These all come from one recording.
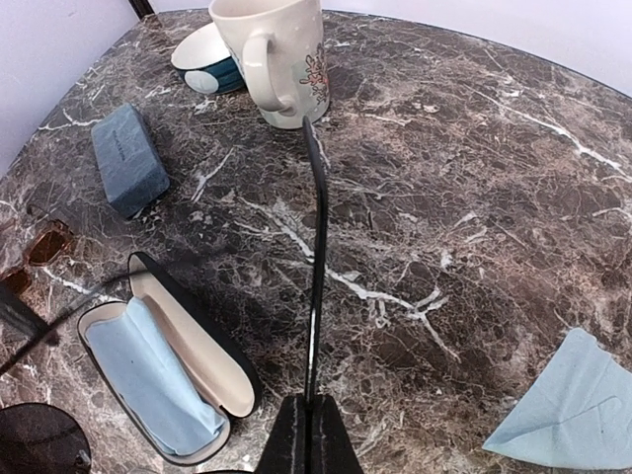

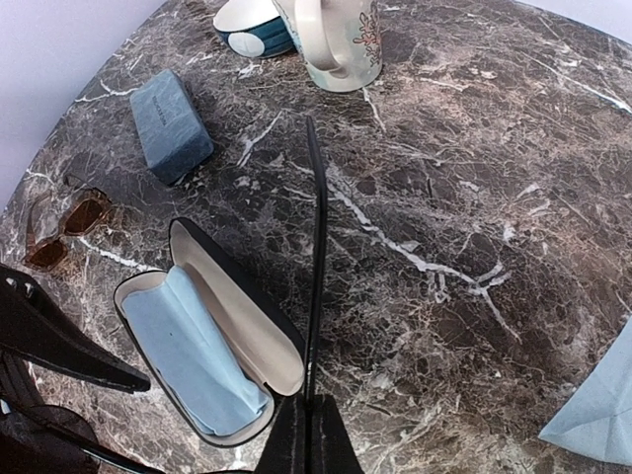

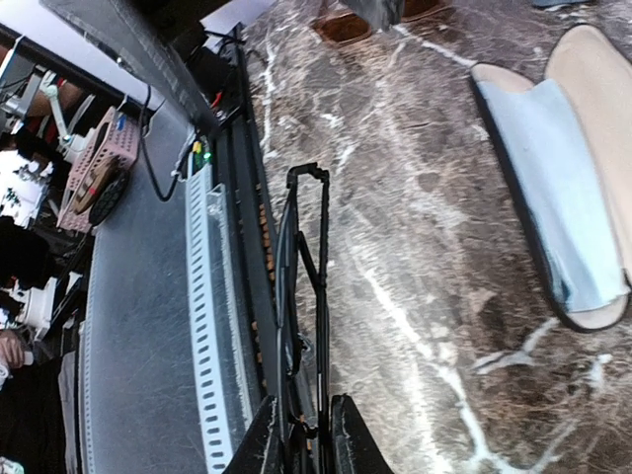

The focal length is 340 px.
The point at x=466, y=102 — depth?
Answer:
21.1 centimeters
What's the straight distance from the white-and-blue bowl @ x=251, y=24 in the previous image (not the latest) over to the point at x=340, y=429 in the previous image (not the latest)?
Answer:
35.2 centimeters
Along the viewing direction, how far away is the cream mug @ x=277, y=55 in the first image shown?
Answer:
24.0 centimeters
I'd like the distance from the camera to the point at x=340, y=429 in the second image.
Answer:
7.2 centimeters
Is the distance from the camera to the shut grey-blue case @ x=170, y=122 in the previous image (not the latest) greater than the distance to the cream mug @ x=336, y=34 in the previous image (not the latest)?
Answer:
Yes
